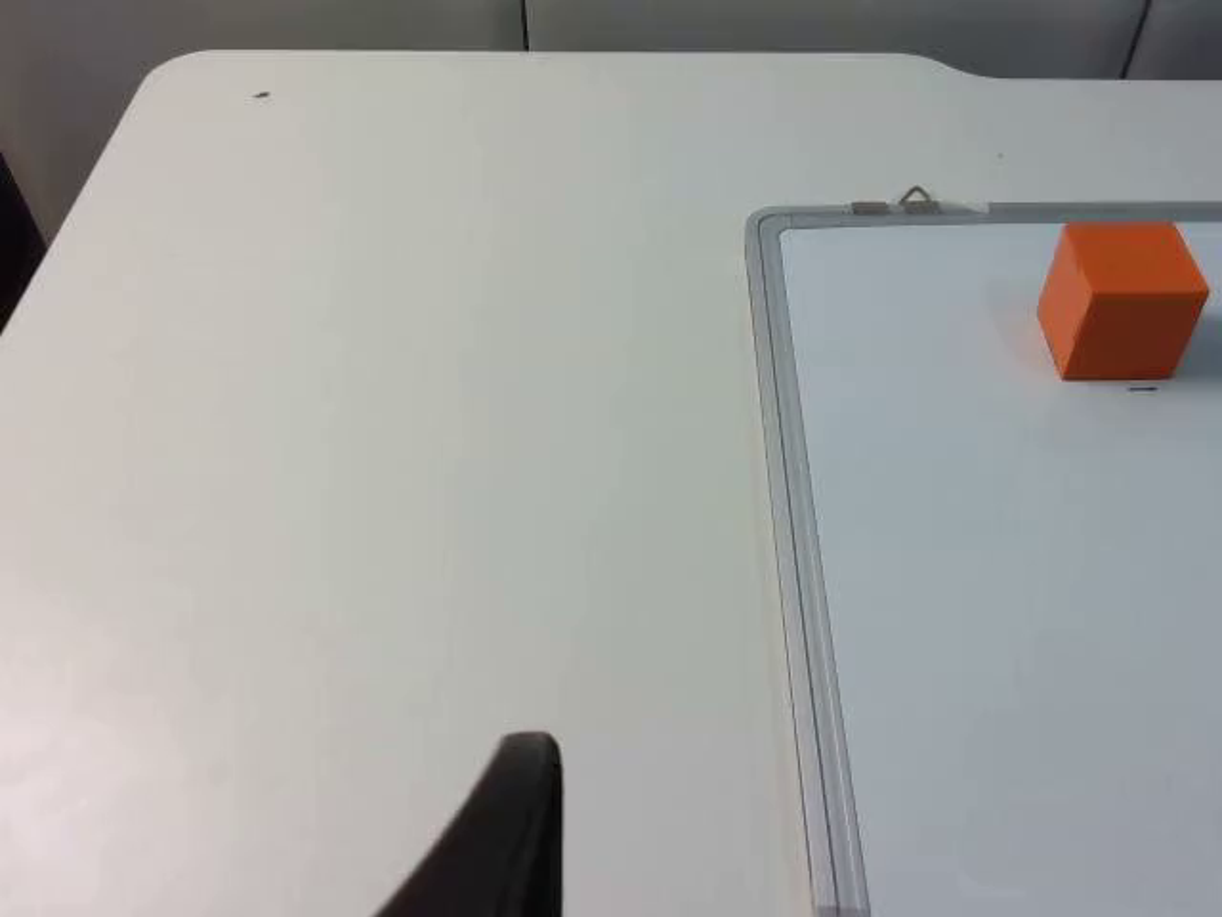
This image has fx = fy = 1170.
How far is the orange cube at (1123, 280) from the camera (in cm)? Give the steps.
Physical span ~ 7.0 cm
Opposite edges: (1123, 222), (1123, 381)
Span in the image = 381 - 222 = 159 px
Depth = focal length * physical span / span in the image = 1170 * 7.0 / 159 = 51.5 cm
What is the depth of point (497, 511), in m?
0.50
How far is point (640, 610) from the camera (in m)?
0.46
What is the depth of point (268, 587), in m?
0.47
